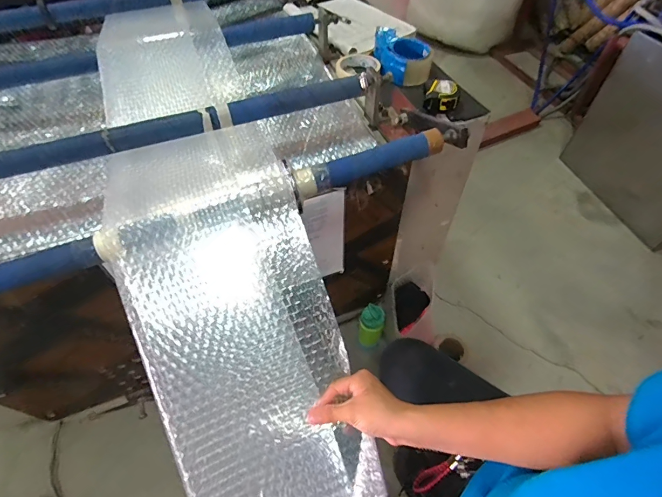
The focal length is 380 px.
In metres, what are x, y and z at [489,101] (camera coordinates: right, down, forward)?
(0.999, -0.930, 2.338)

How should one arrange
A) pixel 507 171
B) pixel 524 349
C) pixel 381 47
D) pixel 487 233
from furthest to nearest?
pixel 507 171 > pixel 487 233 > pixel 524 349 > pixel 381 47

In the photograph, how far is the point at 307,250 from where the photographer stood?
0.479 m

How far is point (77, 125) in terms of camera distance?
2.499 feet

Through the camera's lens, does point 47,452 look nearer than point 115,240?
No

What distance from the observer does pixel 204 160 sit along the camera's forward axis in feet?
2.019

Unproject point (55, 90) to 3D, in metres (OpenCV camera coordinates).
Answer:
(-0.589, -0.338, 0.818)

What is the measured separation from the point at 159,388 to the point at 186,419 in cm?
4.6

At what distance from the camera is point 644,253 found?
1.368 meters

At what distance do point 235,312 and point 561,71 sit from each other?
2536mm

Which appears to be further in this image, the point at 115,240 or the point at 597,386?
the point at 597,386

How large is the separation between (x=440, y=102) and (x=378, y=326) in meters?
0.629

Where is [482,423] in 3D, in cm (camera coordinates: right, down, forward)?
(15.3, 17.7, 37.8)

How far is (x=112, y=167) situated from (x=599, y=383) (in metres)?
1.390

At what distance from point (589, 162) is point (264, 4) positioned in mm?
1651

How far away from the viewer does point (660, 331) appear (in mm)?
1198

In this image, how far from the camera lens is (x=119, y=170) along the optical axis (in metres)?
0.565

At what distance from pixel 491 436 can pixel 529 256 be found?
124.0 centimetres

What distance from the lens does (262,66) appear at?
0.838 metres

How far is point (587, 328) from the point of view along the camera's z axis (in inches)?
49.01

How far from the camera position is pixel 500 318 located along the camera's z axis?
4.219 ft

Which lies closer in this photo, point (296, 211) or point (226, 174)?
point (296, 211)

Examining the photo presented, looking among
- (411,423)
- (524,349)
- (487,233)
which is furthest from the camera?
(487,233)
